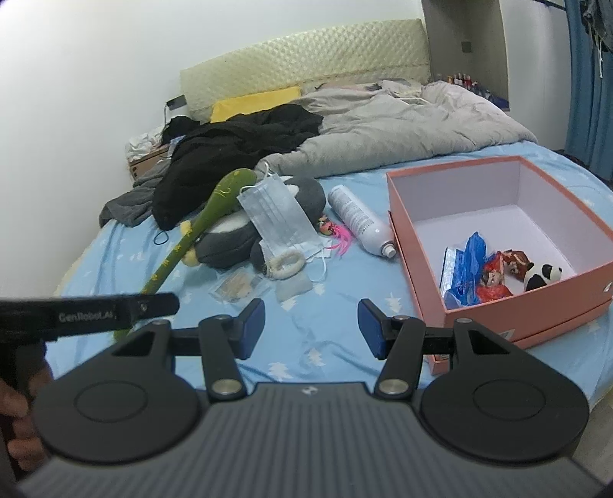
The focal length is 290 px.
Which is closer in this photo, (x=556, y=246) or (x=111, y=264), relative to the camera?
(x=556, y=246)

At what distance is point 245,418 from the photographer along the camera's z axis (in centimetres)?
4.6

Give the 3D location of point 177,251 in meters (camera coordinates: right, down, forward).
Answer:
(-0.256, 0.027, 0.502)

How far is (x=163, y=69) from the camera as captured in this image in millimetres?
1725

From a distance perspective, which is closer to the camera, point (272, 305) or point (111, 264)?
point (272, 305)

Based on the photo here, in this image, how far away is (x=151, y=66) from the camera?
169.2cm

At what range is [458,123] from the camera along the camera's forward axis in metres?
0.845

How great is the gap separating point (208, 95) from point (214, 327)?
2.160 m

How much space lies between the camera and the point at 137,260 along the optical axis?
0.663m

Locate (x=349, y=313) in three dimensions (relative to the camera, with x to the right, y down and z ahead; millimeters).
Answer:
(56, 112, 408)

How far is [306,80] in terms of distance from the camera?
1.776m

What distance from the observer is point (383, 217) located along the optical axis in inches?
23.08

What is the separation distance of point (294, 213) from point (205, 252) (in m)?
0.186

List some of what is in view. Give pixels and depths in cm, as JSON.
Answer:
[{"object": "pink box", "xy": [418, 244], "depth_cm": 32.2}]

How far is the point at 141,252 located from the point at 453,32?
2.330 meters

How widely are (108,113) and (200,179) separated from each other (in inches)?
59.30

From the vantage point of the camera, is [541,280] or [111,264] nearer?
[541,280]

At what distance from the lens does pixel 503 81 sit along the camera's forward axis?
1389mm
